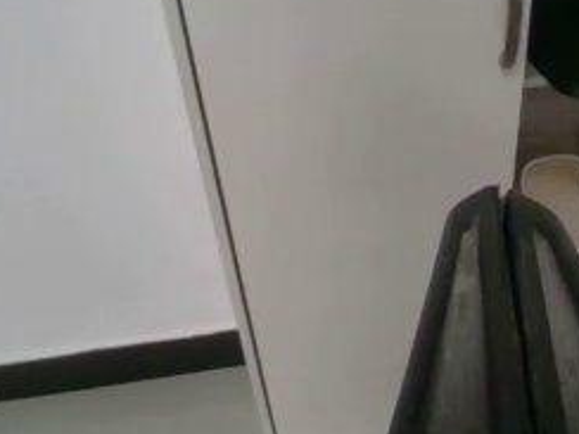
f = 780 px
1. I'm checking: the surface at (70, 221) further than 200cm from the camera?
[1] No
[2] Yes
[1] No
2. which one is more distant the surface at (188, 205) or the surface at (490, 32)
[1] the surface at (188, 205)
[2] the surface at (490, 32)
[1] the surface at (188, 205)
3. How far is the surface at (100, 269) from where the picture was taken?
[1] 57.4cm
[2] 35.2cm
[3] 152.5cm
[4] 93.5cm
[4] 93.5cm
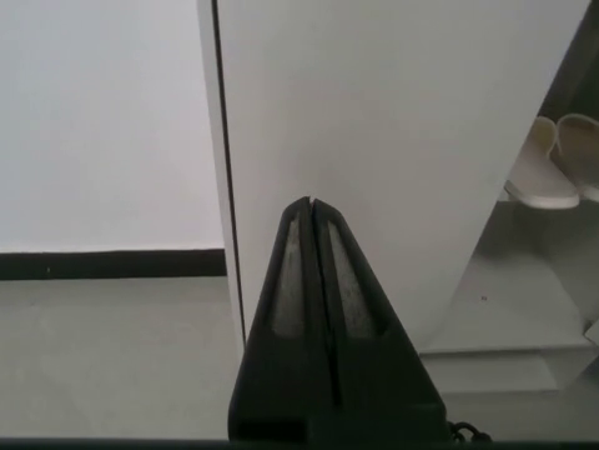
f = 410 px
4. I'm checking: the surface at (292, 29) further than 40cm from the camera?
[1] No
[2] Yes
[1] No
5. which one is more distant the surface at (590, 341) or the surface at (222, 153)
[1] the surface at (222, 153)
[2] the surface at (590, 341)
[2] the surface at (590, 341)
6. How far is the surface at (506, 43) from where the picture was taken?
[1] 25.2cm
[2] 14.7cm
[1] 25.2cm
